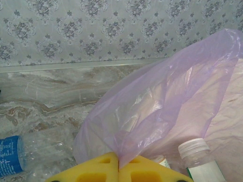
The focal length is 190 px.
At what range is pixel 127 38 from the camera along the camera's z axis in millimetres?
548

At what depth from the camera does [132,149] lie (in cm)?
7.6

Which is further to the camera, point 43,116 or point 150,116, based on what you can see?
point 43,116

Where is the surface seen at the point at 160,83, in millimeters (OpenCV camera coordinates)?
(18, -3, 87)

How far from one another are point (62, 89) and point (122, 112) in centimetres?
42.0

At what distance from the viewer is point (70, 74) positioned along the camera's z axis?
51.2 cm

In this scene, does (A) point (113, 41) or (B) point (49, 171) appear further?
(A) point (113, 41)

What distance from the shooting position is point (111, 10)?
0.464 meters

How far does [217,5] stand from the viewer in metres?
0.542

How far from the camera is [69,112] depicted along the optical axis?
0.439m

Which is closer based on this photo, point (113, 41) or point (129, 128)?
point (129, 128)

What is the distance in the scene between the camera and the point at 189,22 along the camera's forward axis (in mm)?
564

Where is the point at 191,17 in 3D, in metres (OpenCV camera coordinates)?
(0.204, -0.217, 0.548)

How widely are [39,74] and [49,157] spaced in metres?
0.231

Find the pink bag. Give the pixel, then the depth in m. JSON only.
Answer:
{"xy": [164, 97], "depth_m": 0.085}

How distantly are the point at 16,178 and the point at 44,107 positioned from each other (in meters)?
0.161

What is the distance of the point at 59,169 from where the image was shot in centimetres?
35.7

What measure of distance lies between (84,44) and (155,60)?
247 millimetres
